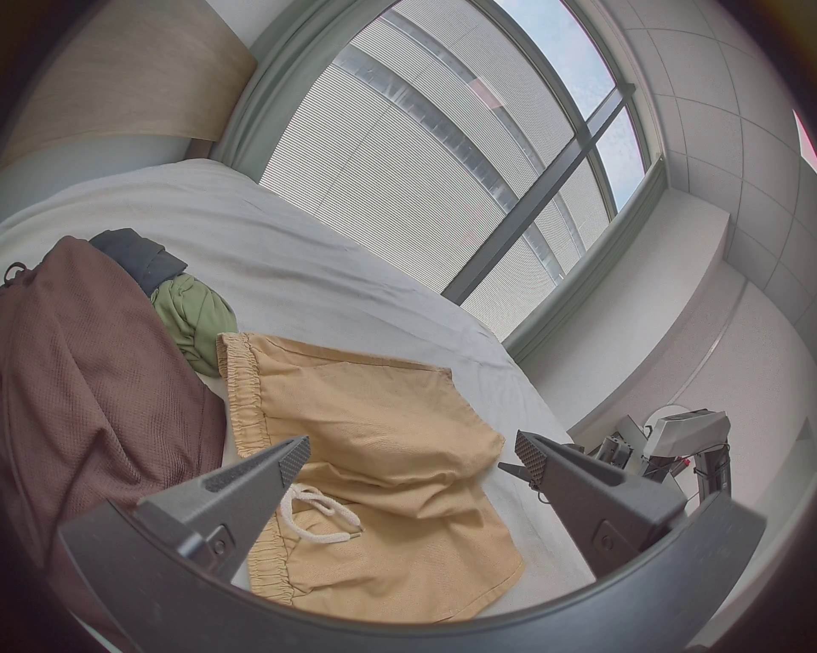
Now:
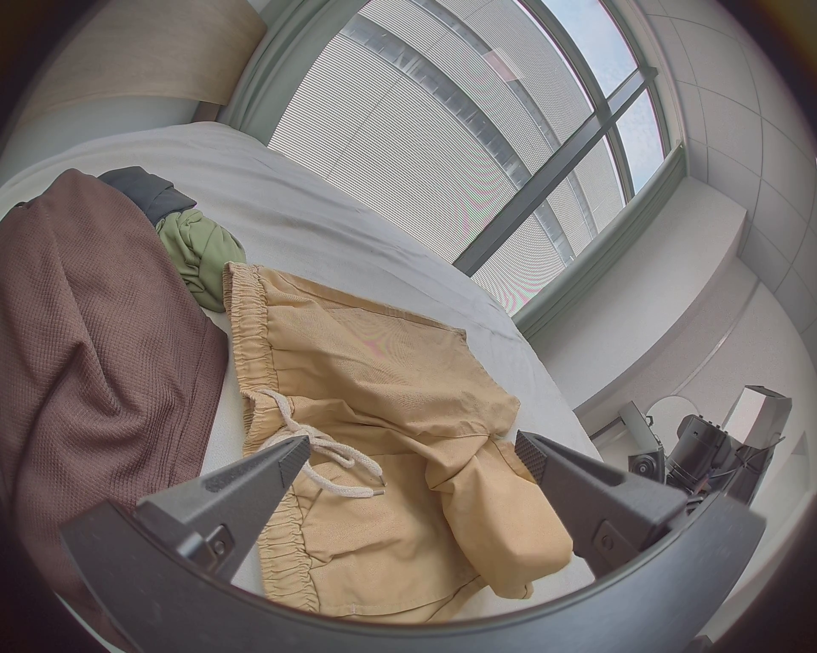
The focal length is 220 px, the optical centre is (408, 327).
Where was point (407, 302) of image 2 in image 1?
[393, 345]
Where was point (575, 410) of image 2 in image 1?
[569, 430]
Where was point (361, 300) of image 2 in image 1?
[346, 353]
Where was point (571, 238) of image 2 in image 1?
[559, 257]
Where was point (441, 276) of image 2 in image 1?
[429, 310]
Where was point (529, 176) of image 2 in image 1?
[516, 200]
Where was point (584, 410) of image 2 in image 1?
[580, 429]
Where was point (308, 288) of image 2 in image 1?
[296, 349]
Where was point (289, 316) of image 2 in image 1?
[280, 386]
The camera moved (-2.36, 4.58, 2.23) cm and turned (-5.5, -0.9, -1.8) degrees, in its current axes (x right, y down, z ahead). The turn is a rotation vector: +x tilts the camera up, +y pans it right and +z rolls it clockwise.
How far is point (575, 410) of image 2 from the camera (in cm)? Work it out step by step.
In image 1: (569, 430)
Lens distortion: too large to triangulate
Estimated depth ~ 154.3 cm
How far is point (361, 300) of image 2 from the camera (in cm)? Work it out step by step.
In image 1: (346, 353)
Lens distortion: small
With the camera's turn undone = (346, 353) rotated by (5.5, 0.9, 1.8) degrees = (350, 330)
Shift in y = 330 - 300 = 30 px
Pixels from centre = 330 - 327 = 3 px
Depth = (focal length * move down - pixels from centre * move ahead) / shift = (220 * 4.58 - 3 * 2.23) / 30 = (1007.6 - 6.69) / 30 = 1000.91 / 30 = 33.4 cm
